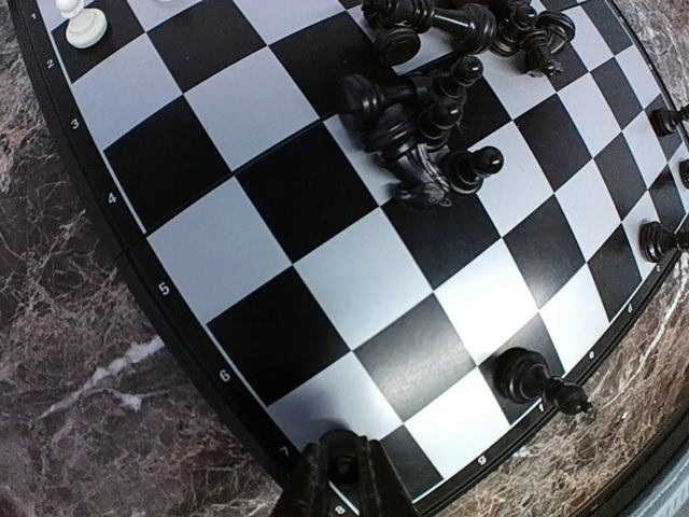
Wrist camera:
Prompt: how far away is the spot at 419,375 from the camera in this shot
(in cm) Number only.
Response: 11.3

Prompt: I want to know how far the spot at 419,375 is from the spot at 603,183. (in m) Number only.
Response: 0.112

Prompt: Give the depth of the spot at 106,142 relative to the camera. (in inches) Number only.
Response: 3.9

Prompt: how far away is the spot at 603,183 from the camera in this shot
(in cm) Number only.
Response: 12.7

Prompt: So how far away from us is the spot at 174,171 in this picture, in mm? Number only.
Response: 102

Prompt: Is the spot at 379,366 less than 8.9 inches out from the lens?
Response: Yep.

